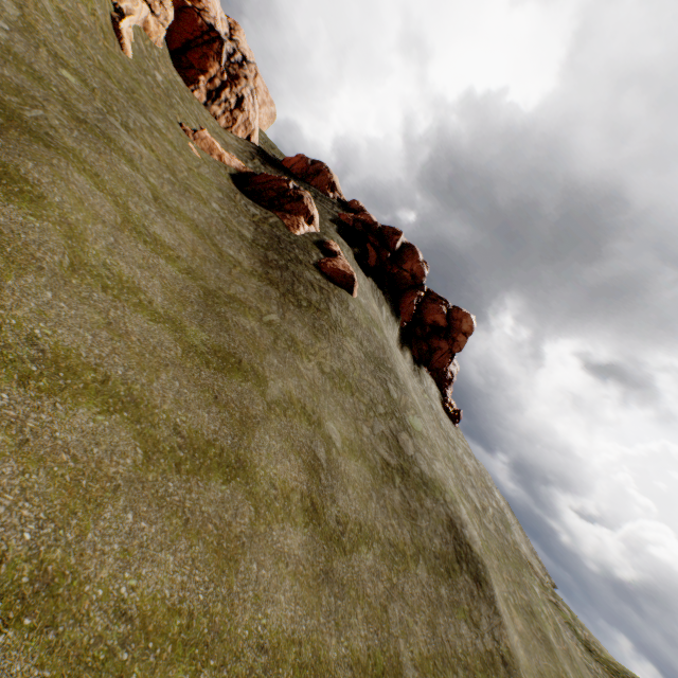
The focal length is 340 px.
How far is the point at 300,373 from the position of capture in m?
13.2

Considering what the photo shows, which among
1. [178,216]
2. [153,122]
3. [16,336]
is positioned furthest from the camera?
[153,122]

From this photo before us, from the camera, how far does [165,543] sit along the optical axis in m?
5.85

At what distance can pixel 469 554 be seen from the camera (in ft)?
50.6

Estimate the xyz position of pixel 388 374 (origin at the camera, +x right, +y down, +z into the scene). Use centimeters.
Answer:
(295, 212, 2028)

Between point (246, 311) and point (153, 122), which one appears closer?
point (246, 311)

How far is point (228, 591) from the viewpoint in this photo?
21.0 ft

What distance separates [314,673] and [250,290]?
38.7 ft

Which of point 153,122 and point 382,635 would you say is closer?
point 382,635

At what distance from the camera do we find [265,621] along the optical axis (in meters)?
6.77

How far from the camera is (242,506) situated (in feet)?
25.4

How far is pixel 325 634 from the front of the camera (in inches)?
317

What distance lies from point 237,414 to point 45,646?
219 inches

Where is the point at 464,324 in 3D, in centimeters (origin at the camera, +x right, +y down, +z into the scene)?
(1390, -158, 3753)

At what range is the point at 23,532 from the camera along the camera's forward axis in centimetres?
429

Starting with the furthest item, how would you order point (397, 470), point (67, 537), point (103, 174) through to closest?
point (397, 470) > point (103, 174) > point (67, 537)

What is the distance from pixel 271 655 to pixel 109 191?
1230cm

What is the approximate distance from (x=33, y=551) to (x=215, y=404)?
4659mm

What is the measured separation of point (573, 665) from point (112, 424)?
3160 centimetres

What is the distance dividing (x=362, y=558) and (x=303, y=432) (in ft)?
14.0

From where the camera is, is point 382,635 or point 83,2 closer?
point 382,635

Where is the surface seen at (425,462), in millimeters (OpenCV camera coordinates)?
(4497, 6428, 17656)

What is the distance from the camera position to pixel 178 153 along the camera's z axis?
1734 cm
